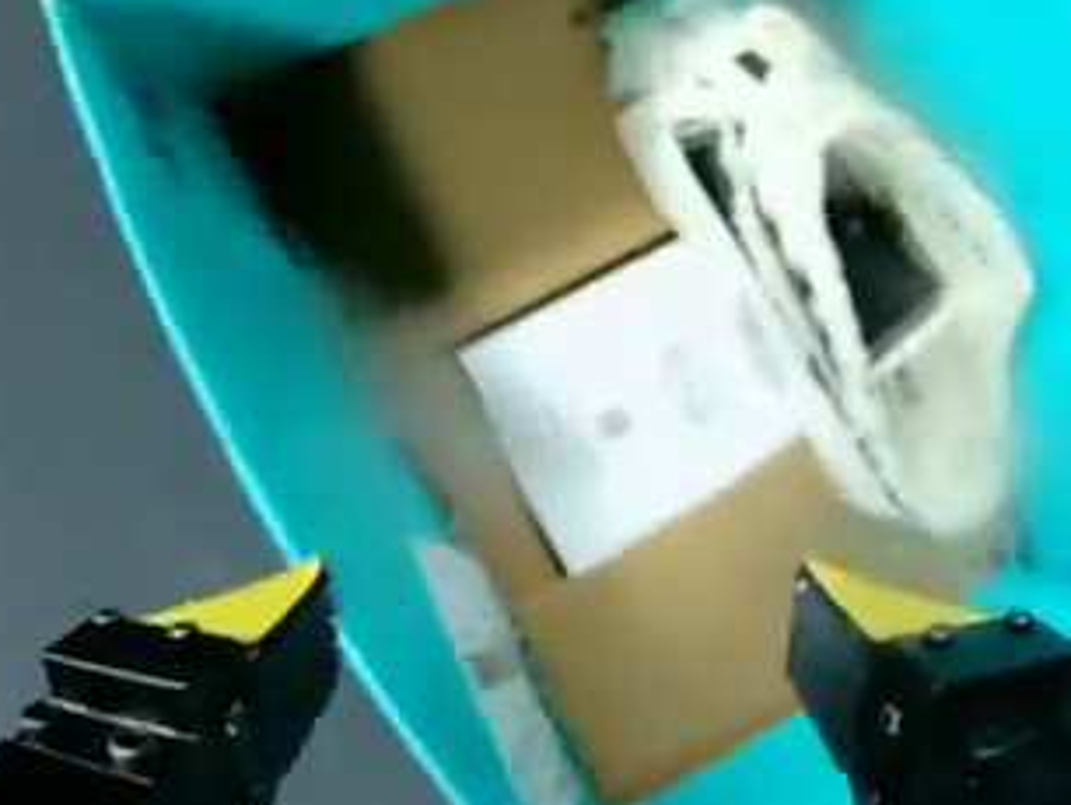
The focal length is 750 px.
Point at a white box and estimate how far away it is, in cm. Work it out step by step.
Pixel: (631, 397)
Edges: (581, 288), (696, 504)
Size in pixels = sqrt((696 - 581)**2 + (504 - 288)**2) = 245 px
Actual size ~ 11.0 cm
Distance = focal length * actual size / size in pixels = 750 * 11.0 / 245 = 33.7 cm
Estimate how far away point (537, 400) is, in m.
0.313
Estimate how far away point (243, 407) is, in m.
0.164
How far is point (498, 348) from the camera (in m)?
0.311
